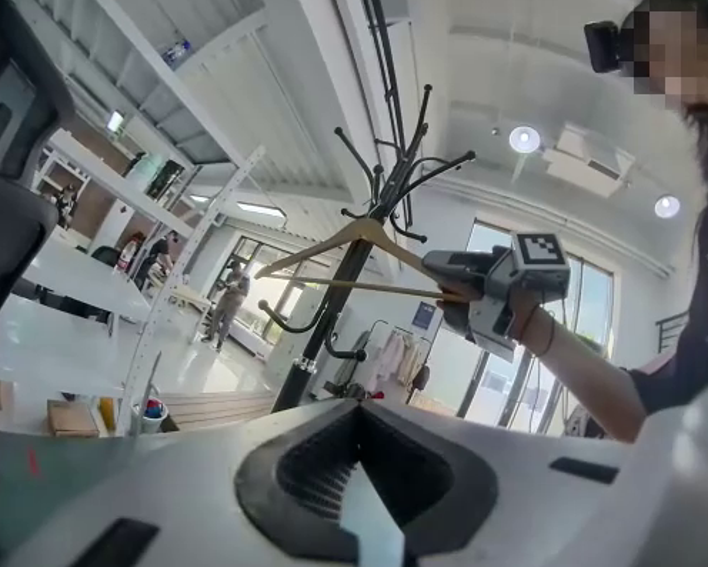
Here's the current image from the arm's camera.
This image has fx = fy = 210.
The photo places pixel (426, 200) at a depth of 4.25 m.
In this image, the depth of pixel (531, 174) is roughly 3.38 m.
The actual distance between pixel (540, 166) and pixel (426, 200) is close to 2.42 m.
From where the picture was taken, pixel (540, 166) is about 3.10 m away.
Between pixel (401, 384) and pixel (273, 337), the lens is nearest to pixel (401, 384).
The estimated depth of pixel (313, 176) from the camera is 2.59 m.
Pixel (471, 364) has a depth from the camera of 3.20 m.
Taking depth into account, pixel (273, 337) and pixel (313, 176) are 3.18 m apart.
